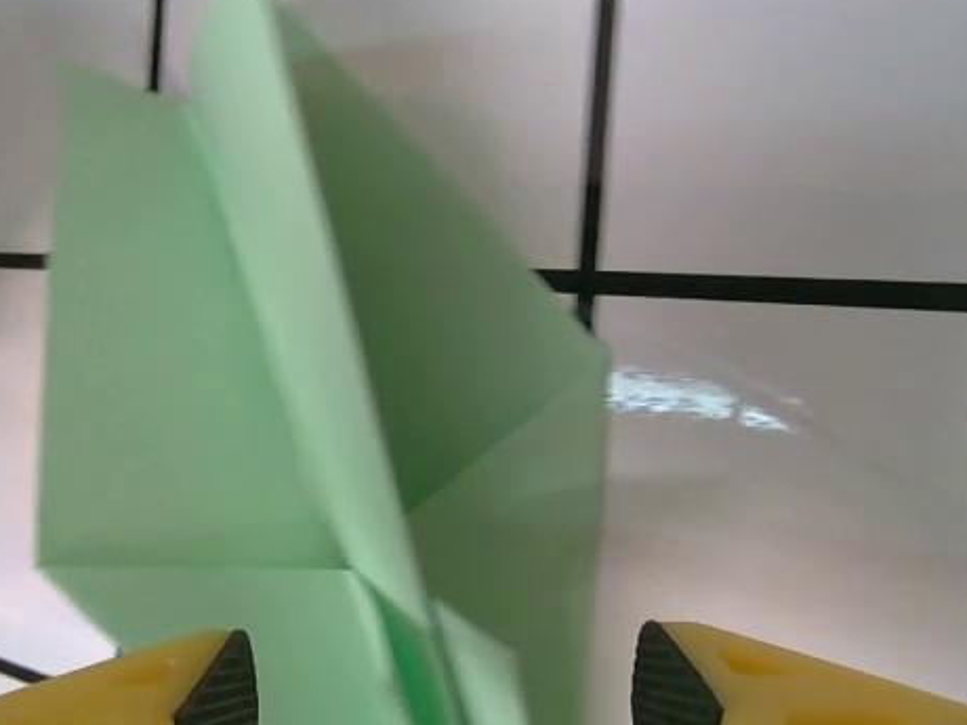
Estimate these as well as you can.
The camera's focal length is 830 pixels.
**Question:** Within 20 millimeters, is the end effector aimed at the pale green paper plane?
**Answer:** no

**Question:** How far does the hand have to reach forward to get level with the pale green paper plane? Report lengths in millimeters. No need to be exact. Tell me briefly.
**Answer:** Something like 72 millimeters.

